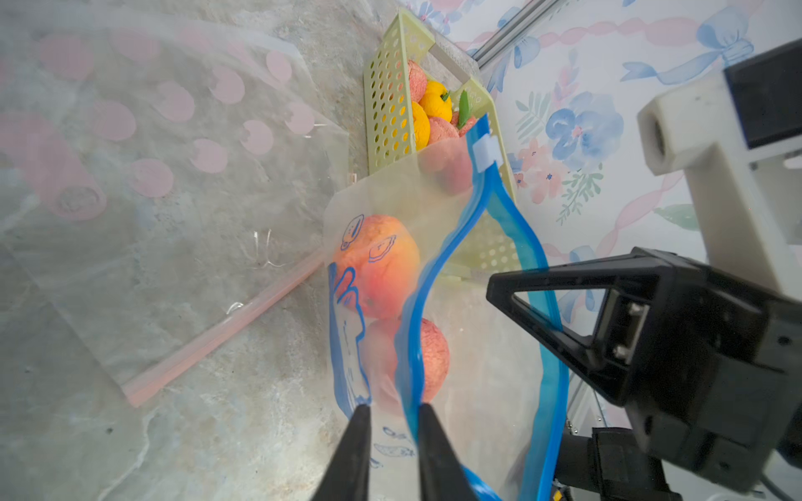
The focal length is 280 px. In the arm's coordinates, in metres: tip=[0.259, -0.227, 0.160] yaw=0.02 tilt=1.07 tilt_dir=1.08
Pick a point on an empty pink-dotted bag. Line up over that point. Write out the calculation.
Empty pink-dotted bag: pixel (174, 152)
Where the gripper would land: (395, 413)
Gap right in the picture: about -0.084 m
Gap up in the picture: about 0.149 m
Picture right, in the arm's axes = (cos(yaw), sin(yaw)) = (cos(0.02), sin(0.02)) = (1.000, 0.020)
Picture up, in the arm's axes = (-sin(yaw), cos(yaw)) = (-0.020, 1.000)
Move = gap right * picture right + gap up * picture up = -0.084 * (1.000, 0.020) + 0.149 * (-0.020, 1.000) = (-0.087, 0.147) m
Goal = tip + move = (0.259, -0.227) + (-0.087, 0.147) = (0.172, -0.080) m
Length of the move = sqrt((-0.087)^2 + 0.147^2) = 0.171 m
Lined up before moving (within 0.02 m)? 0.171 >= 0.02, so no
